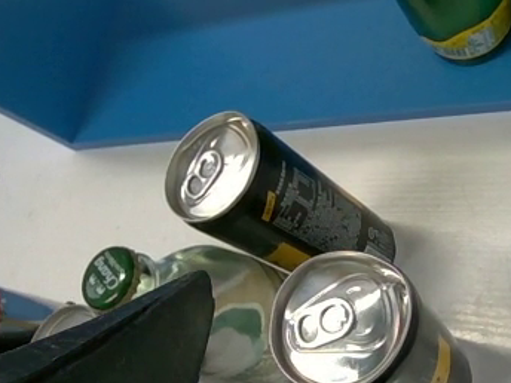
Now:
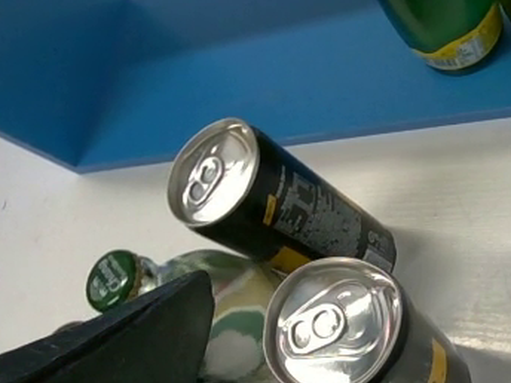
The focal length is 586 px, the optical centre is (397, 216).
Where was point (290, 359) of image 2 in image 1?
[296, 354]
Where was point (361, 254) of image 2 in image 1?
[362, 250]
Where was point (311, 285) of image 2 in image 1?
[319, 278]
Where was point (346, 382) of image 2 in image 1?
[354, 377]
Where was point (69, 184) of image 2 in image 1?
[64, 160]
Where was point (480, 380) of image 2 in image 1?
[480, 374]
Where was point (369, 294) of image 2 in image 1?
[378, 290]
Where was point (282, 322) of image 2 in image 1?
[290, 315]
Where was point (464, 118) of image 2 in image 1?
[471, 108]
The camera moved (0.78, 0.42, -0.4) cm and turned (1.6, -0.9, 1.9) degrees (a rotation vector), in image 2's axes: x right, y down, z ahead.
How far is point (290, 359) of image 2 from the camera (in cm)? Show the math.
In image 1: (296, 354)
Lens distortion: small
Corrected for the turn = (296, 354) rotated by (-1.6, 0.9, -1.9) degrees = (310, 374)
Parallax in x = 310 - 290 = 20 px
Pixels from centre = 310 - 397 = -87 px
Depth = (focal length * move right - pixels from centre * move ahead) / parallax = (586 * 0.78 - (-87) * (-0.4)) / 20 = (457.08 - 34.8) / 20 = 422.28 / 20 = 21.1 cm
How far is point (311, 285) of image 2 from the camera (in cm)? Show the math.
In image 1: (319, 278)
Lens distortion: small
Corrected for the turn = (319, 278) rotated by (-1.6, 0.9, -1.9) degrees = (330, 297)
Parallax in x = 330 - 311 = 19 px
Pixels from centre = 330 - 397 = -67 px
Depth = (focal length * move right - pixels from centre * move ahead) / parallax = (586 * 0.78 - (-67) * (-0.4)) / 19 = (457.08 - 26.8) / 19 = 430.28 / 19 = 22.6 cm
